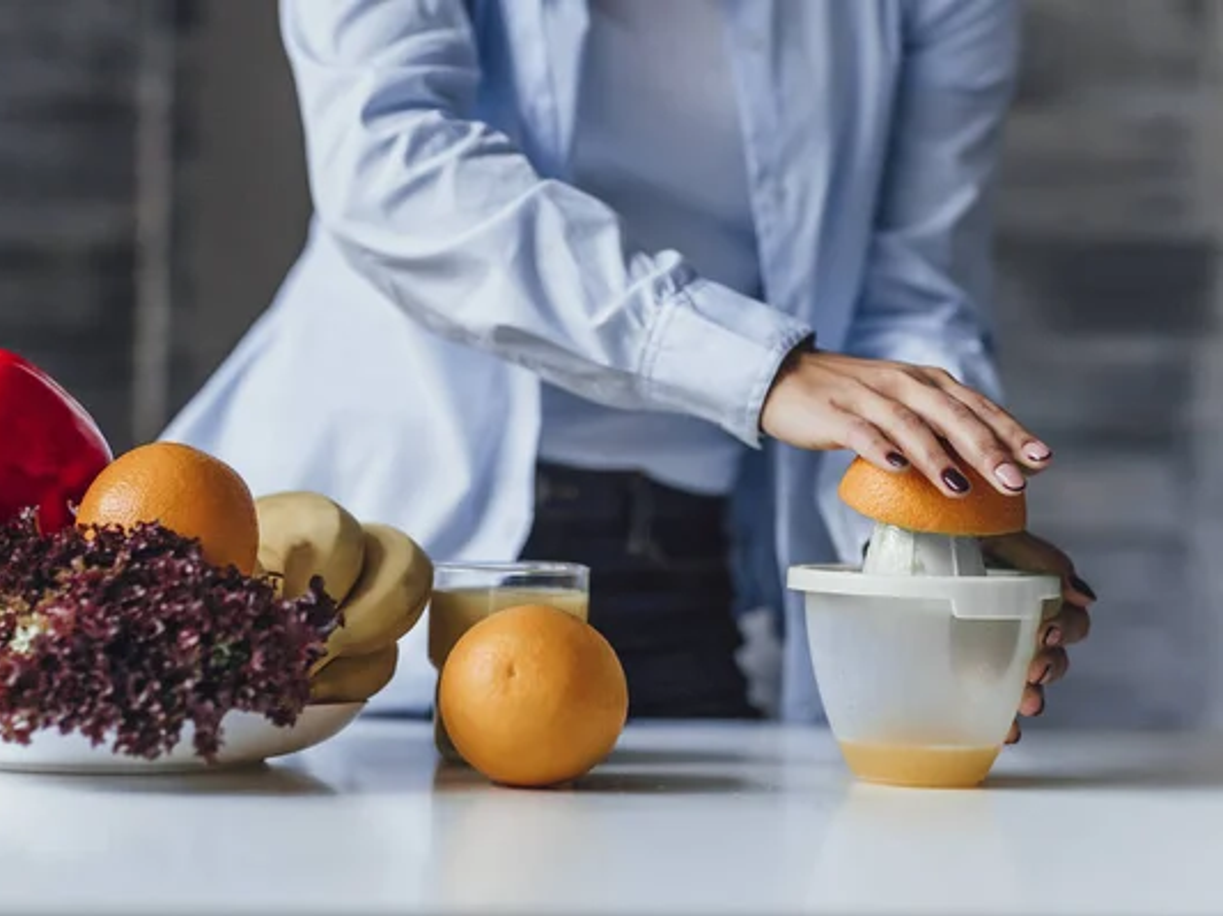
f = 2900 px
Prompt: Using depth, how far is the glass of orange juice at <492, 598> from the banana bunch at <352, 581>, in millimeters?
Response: Just about 77 mm.

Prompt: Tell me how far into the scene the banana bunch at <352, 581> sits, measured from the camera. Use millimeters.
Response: I'd say 1363 mm.

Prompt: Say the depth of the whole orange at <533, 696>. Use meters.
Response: Maybe 1.274 m.

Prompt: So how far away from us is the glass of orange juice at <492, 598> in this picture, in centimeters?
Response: The camera is 140.3 cm from the glass of orange juice at <492, 598>.

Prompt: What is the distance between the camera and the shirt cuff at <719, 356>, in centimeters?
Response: The shirt cuff at <719, 356> sits about 156.1 cm away.

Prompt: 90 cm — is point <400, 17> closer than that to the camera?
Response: no

